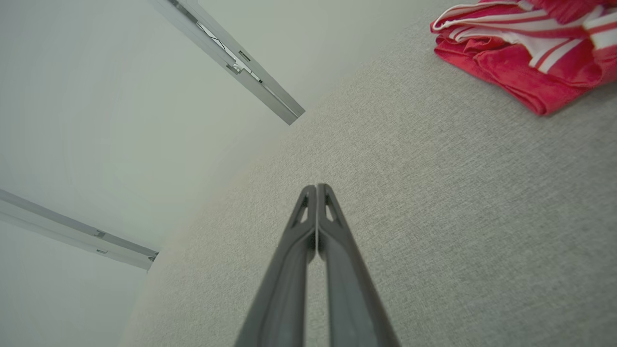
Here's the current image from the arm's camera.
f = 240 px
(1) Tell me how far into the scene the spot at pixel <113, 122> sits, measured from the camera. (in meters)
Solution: Approximately 0.741 m
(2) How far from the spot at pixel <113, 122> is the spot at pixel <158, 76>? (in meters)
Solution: Approximately 0.237 m
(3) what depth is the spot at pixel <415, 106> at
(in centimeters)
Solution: Approximately 23.8 cm
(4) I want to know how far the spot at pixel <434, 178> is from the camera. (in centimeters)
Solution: Approximately 18.4 cm
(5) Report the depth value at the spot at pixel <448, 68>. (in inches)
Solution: Approximately 9.3 in
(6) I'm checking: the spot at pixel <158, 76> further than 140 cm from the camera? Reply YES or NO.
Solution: NO
